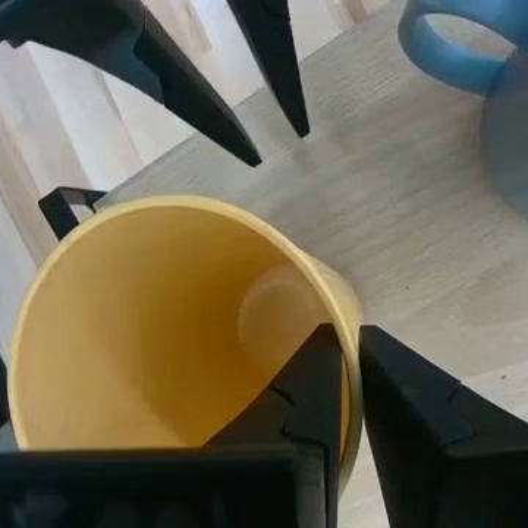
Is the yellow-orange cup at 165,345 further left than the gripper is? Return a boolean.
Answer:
True
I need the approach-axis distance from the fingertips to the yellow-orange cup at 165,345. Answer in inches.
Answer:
Looks like 1.4 in.
